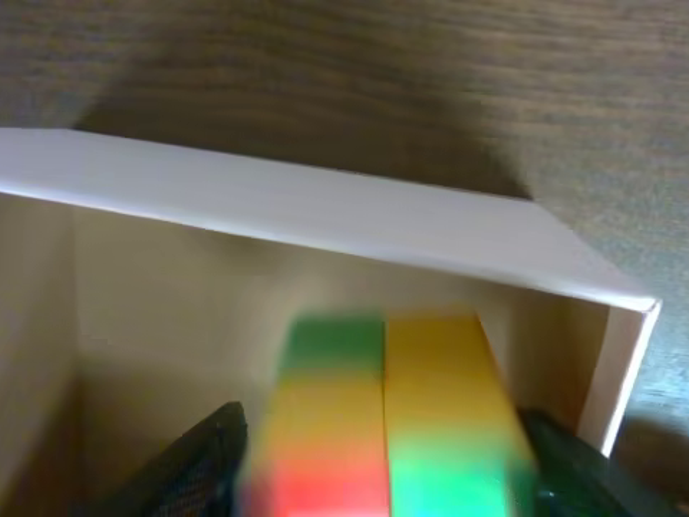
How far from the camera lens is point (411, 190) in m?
0.15

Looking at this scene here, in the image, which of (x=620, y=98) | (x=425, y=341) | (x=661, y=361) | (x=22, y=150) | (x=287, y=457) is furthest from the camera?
(x=661, y=361)

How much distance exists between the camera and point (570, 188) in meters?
0.16

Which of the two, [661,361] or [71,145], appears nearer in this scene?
[71,145]

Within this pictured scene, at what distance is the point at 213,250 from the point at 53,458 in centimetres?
12.4

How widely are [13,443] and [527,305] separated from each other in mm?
210

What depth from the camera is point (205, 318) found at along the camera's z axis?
206 millimetres

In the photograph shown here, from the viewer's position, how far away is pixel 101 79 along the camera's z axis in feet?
0.61

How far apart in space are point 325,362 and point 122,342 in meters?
0.16

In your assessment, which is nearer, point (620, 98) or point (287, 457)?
point (287, 457)

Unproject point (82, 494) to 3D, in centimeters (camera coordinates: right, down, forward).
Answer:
(-13.1, 11.9, 24.6)

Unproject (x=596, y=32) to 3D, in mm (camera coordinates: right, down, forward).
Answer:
(85, -76, 148)

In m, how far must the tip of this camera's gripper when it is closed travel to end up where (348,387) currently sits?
0.01

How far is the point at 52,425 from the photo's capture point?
0.22 meters

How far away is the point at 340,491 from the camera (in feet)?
0.23

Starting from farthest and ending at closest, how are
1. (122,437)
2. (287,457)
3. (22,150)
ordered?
(122,437) > (22,150) > (287,457)

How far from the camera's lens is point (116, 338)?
0.22 metres

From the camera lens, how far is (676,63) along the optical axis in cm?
14.6

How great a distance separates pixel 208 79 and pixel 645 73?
156mm

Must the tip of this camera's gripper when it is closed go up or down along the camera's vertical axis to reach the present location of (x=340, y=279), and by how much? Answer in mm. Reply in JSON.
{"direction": "up", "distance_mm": 26}

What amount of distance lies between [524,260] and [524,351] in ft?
0.37

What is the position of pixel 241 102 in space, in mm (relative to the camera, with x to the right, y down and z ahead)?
(-38, -59, 178)

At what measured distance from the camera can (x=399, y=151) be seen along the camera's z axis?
171 millimetres

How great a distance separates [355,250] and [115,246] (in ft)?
0.52

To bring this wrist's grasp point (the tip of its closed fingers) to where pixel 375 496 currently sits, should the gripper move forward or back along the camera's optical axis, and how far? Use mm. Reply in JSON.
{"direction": "back", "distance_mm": 26}

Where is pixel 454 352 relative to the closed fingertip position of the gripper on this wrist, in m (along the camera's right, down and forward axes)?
(0.015, -0.015, 0.002)
